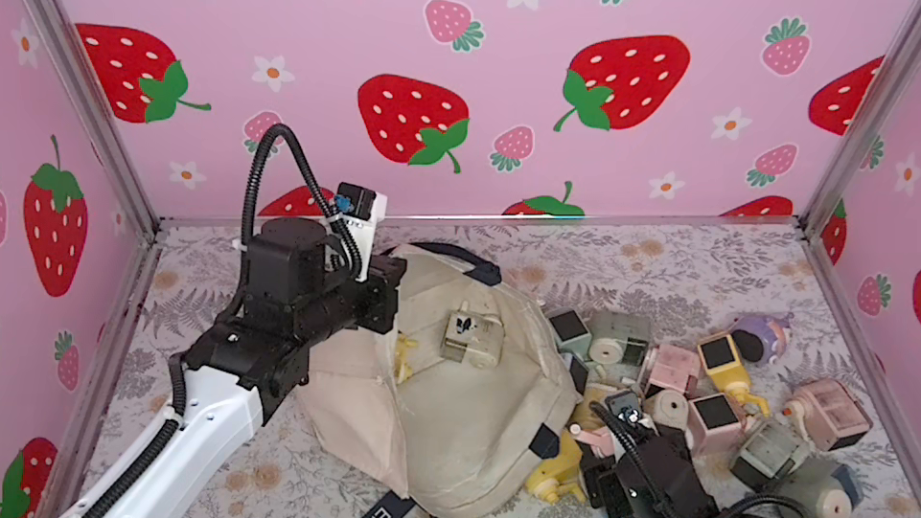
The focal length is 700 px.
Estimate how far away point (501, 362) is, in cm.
102.0
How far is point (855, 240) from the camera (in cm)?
116.9
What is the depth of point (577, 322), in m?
1.008
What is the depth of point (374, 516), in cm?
90.0
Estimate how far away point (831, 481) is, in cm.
85.9
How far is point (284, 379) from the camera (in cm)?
58.0
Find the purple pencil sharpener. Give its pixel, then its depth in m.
(761, 337), 1.000 m
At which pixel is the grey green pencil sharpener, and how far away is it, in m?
(620, 343), 1.006 m
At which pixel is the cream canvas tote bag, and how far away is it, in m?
(446, 395), 1.036 m
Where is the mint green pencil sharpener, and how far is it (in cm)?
(571, 332), 99.5 cm
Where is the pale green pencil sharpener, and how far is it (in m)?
(775, 443), 0.907 m
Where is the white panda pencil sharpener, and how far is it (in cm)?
(471, 338), 101.3 cm
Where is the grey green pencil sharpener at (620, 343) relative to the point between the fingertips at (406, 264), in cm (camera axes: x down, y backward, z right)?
10.6, -21.2, 29.6
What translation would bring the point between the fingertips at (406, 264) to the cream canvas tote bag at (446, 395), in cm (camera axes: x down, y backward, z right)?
18.6, -24.2, 4.5
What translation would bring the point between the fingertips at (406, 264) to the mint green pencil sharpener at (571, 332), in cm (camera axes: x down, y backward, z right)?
9.0, -20.1, 22.4
